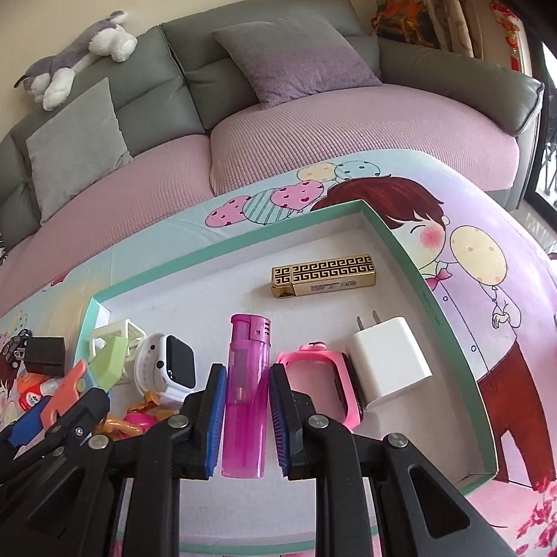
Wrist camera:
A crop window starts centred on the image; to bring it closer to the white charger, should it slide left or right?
right
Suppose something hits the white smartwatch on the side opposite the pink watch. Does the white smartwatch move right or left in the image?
right
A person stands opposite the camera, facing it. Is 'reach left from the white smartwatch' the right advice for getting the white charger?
yes
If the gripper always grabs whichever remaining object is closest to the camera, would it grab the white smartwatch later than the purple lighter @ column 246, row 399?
yes
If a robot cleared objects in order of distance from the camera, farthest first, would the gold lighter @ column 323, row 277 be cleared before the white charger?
yes
